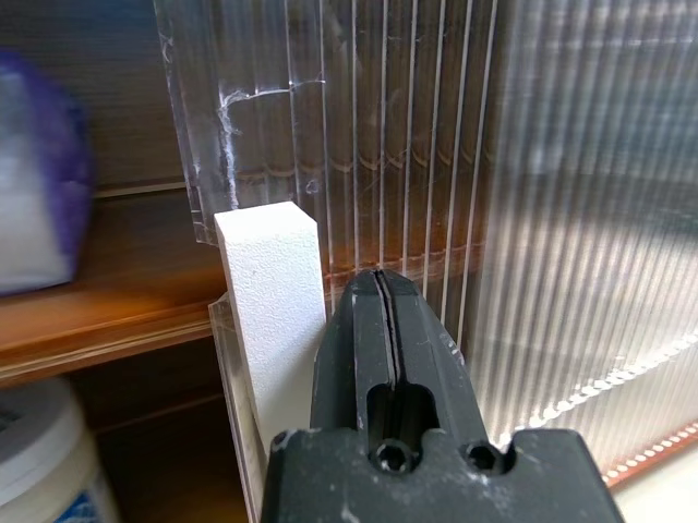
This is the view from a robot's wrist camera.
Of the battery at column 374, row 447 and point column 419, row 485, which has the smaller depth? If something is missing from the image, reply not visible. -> not visible
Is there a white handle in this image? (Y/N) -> Y
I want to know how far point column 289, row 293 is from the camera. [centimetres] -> 9.1 centimetres
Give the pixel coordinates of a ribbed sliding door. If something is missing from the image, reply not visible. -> column 435, row 163
